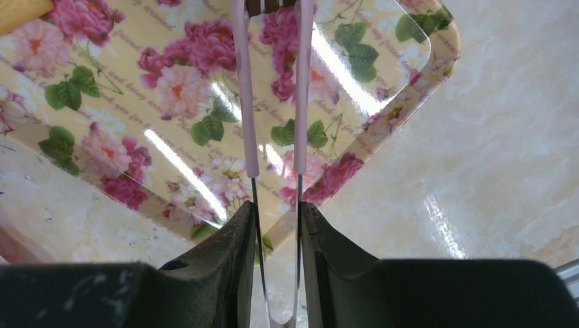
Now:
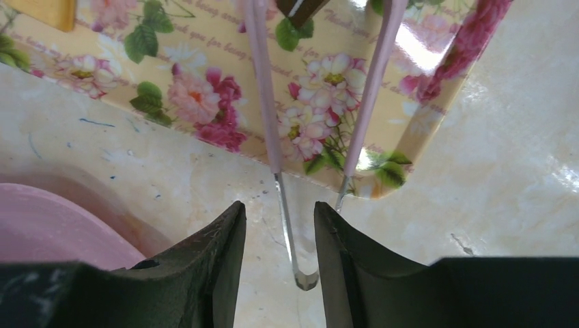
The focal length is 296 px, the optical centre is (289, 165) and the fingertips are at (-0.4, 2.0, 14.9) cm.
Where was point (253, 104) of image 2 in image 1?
[160, 173]
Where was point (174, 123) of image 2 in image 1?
[81, 173]
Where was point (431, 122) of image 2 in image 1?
[293, 226]
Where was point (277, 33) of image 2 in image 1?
[192, 129]
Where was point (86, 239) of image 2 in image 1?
out of view
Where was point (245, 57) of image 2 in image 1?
[161, 137]
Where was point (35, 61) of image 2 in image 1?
out of view
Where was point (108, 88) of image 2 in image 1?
[17, 124]
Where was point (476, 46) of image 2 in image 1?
[332, 188]
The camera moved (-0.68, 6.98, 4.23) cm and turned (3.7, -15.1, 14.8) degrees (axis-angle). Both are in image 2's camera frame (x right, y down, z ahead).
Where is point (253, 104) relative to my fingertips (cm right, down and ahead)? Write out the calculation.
Match in image 1: (160, 173)
Lens distortion: small
Without the rotation = (160, 173) rotated by (-3.7, 15.1, -14.8) degrees = (252, 212)
Parallax in y = 212 - 104 = 108 px
Pixels from centre = 212 - 165 = 47 px
Depth = (focal length * move down - pixels from centre * move ahead) / parallax = (296 * 6.98 - 47 * 4.23) / 108 = (2066.08 - 198.81) / 108 = 1867.27 / 108 = 17.3 cm
Right of the camera = (x - centre x) * depth / focal length = (253 - 289) * 17.3 / 296 = -2.1 cm
Down from the camera = (y - centre y) * depth / focal length = (104 - 165) * 17.3 / 296 = -3.6 cm
Offset = (right, down, depth) - fingertips = (-2.1, -3.6, 17.3) - (-0.4, 2.0, 14.9) = (-1.7, -5.6, 2.4) cm
Between the fingers? no
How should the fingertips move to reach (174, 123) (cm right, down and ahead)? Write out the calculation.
Match in image 1: (81, 173)
Lens distortion: small
Without the rotation = (81, 173) rotated by (-3.7, 15.1, -14.8) degrees = (189, 227)
Parallax in y = 227 - 123 = 104 px
Pixels from centre = 227 - 165 = 62 px
Depth = (focal length * move down - pixels from centre * move ahead) / parallax = (296 * 6.98 - 62 * 4.23) / 104 = (2066.08 - 262.26) / 104 = 1803.82 / 104 = 17.3 cm
Right of the camera = (x - centre x) * depth / focal length = (174 - 289) * 17.3 / 296 = -6.7 cm
Down from the camera = (y - centre y) * depth / focal length = (123 - 165) * 17.3 / 296 = -2.5 cm
Offset = (right, down, depth) - fingertips = (-6.7, -2.5, 17.3) - (-0.4, 2.0, 14.9) = (-6.3, -4.5, 2.4) cm
Between the fingers? no
